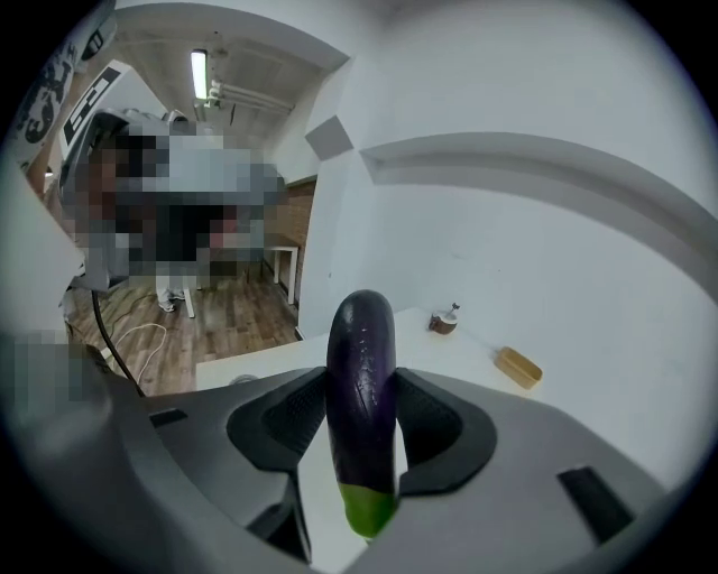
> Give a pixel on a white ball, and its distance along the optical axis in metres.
There isn't a white ball in this view.
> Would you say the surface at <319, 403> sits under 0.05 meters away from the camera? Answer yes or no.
no
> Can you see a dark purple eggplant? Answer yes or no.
yes
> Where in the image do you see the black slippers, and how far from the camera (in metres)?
No black slippers in view, so I can't say.
